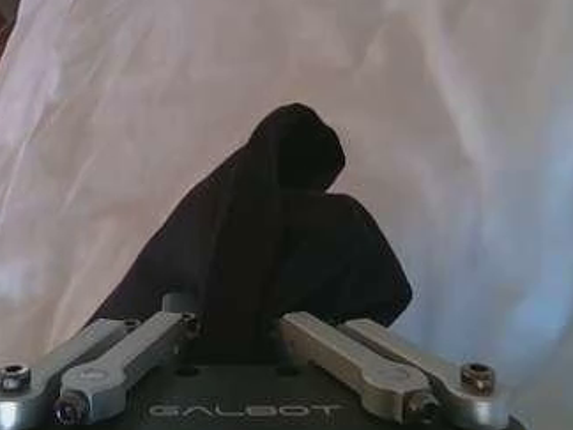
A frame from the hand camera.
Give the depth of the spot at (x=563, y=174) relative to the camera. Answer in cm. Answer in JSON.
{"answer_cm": 27.5}
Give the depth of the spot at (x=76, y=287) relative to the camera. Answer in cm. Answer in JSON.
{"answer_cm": 46.6}
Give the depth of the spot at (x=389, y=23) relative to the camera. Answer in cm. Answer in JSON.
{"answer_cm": 41.7}
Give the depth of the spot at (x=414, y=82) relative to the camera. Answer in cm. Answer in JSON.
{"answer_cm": 37.1}
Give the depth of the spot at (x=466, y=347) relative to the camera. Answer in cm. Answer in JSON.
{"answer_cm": 26.8}
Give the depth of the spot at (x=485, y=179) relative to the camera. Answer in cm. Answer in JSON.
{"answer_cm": 30.0}
